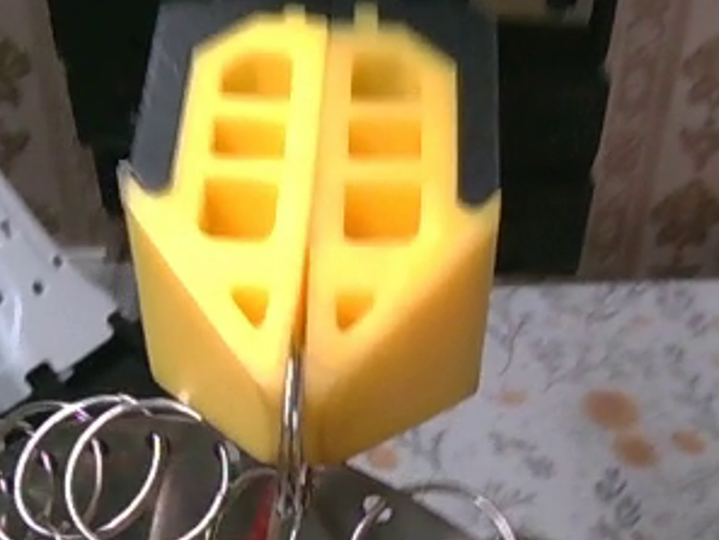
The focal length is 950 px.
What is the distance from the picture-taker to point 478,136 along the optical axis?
133 mm

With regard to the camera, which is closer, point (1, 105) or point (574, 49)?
point (574, 49)

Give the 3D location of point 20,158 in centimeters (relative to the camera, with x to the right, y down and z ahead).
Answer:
(-25.7, -8.5, 73.5)

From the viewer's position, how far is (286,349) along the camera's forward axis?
11.5 cm

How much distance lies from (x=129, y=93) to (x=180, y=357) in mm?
68

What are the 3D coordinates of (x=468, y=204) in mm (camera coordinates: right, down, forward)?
(15, -9, 127)

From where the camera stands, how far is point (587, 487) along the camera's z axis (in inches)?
22.83

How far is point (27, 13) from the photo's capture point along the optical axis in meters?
0.672

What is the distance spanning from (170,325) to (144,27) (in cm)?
6.6

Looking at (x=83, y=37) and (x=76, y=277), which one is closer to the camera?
(x=83, y=37)

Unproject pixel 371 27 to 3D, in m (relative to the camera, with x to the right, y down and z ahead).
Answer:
(0.002, -0.037, 0.146)

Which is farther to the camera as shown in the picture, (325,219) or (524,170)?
(524,170)

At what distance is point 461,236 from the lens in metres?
0.124

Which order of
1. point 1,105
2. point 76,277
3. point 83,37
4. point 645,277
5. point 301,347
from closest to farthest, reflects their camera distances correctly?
point 301,347
point 83,37
point 76,277
point 1,105
point 645,277

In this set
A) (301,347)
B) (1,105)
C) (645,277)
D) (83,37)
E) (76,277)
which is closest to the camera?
(301,347)

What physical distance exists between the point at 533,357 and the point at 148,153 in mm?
578

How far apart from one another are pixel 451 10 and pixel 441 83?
1.6 cm

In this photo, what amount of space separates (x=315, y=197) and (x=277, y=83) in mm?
26

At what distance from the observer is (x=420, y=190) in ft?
0.422

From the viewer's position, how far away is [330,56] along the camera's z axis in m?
0.142

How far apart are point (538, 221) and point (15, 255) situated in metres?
0.311

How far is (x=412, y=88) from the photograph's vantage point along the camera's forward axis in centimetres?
14.2

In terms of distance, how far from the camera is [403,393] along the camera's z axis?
12.6cm
